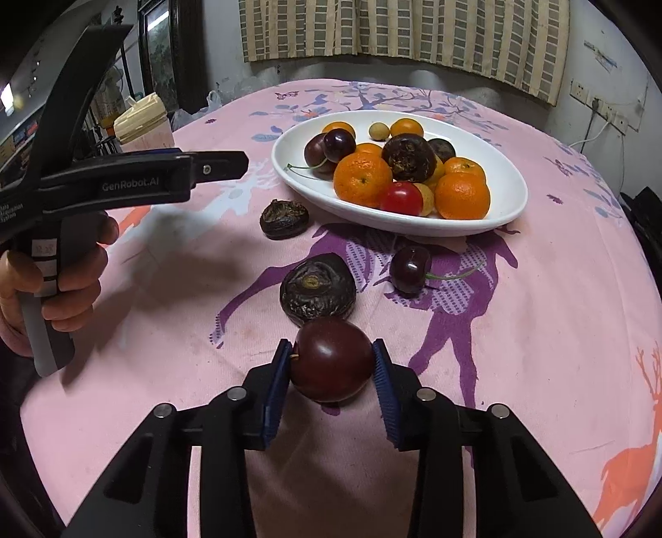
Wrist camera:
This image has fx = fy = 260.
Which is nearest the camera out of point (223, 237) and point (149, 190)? Point (149, 190) is the nearer one.
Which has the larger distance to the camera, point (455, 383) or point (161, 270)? point (161, 270)
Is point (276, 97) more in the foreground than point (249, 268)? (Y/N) N
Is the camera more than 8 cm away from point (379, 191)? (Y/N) Y
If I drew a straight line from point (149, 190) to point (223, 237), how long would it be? Looks like 11.3 cm.
